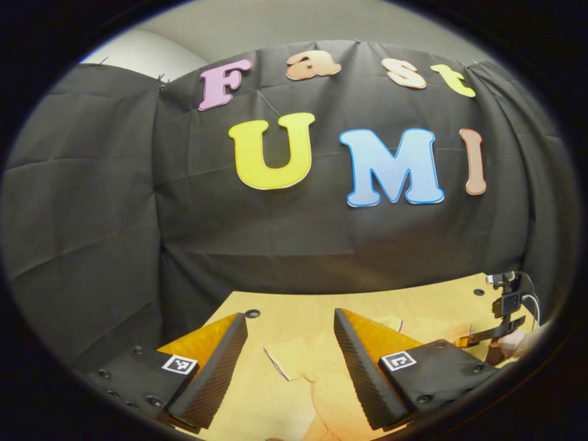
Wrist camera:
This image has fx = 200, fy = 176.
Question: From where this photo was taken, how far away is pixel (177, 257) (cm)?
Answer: 87

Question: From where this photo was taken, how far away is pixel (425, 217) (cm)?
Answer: 68

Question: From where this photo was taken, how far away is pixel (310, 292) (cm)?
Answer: 78

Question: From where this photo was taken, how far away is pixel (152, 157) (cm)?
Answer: 89

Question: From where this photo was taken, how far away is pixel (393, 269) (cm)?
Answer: 72

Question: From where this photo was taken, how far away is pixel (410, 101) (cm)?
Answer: 69

